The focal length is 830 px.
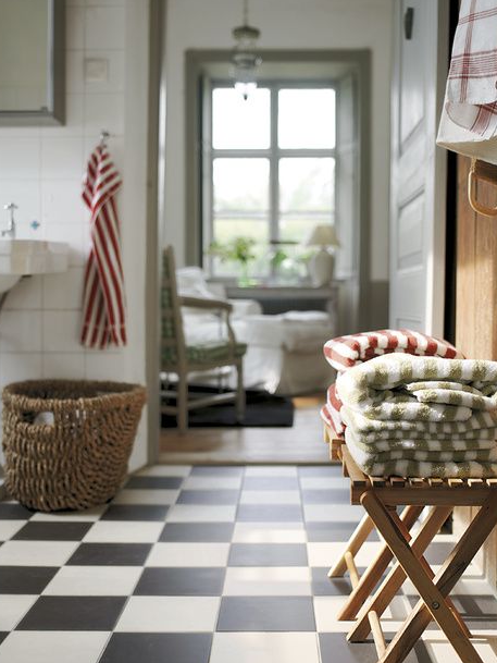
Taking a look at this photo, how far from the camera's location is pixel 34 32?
3336mm

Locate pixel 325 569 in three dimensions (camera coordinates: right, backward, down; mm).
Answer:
(221, -2386, 682)

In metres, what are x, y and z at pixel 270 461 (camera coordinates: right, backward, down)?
(0.10, -3.79, 0.59)

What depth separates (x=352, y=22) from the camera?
6.79 metres

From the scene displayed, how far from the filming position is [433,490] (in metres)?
1.61

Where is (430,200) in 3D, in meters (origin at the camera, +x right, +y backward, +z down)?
(0.60, -2.73, -0.43)

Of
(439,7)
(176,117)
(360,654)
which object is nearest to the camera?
(360,654)

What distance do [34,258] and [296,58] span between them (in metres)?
4.43

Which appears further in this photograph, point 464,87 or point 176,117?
point 176,117

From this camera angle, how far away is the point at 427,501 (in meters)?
1.62

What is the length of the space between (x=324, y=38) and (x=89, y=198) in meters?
4.09

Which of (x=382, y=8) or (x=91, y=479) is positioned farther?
(x=382, y=8)

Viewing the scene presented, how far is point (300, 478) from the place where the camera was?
353cm

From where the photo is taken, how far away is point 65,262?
342 centimetres

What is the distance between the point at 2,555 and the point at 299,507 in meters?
1.08

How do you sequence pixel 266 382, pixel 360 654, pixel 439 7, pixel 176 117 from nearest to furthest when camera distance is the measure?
pixel 360 654, pixel 439 7, pixel 266 382, pixel 176 117

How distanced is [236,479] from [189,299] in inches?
60.0

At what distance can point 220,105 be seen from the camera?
7.24m

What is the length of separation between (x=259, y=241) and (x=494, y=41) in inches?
220

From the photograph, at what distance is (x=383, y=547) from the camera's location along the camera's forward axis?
197 centimetres

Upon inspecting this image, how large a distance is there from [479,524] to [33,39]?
105 inches

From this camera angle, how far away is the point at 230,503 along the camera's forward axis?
312cm

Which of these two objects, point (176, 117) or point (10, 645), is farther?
point (176, 117)
